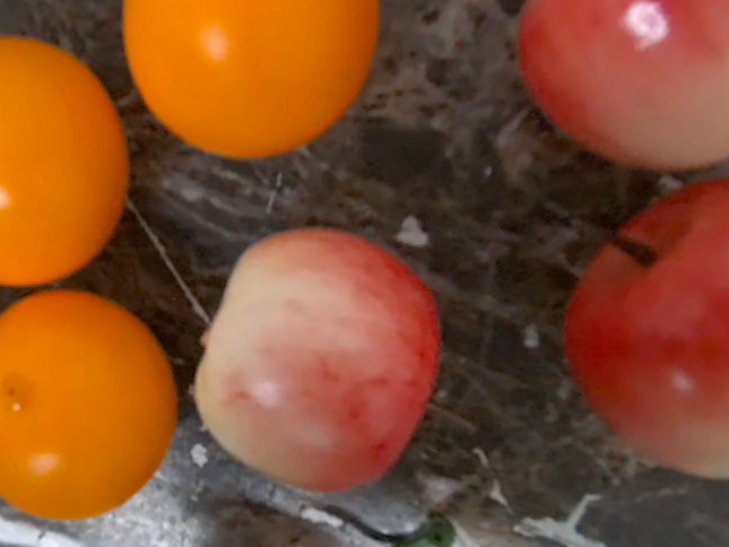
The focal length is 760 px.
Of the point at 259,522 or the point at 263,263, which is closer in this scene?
the point at 263,263

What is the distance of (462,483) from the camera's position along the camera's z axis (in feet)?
0.432

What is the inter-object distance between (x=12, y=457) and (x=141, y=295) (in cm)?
3.7

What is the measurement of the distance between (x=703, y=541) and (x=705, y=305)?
0.054 m

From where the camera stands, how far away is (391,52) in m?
0.124

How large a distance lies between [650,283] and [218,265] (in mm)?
64

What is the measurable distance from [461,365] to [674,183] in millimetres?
40

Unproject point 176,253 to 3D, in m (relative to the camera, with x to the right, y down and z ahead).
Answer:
(-0.032, -0.003, 0.127)

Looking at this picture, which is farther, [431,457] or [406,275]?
[431,457]

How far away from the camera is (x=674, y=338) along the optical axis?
9.9 cm

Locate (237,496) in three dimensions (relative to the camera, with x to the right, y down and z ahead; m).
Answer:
(-0.023, 0.038, 0.132)

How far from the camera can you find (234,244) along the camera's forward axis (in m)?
0.127

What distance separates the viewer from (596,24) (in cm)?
9.5

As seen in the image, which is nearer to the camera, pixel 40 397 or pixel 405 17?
pixel 40 397

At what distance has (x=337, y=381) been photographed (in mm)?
95

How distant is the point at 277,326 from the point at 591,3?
0.159ft

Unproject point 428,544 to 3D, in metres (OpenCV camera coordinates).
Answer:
(0.011, 0.044, 0.131)

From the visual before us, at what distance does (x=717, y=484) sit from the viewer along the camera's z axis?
0.432 feet

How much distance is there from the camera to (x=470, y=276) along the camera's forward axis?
128 mm

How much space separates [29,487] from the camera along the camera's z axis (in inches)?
3.96
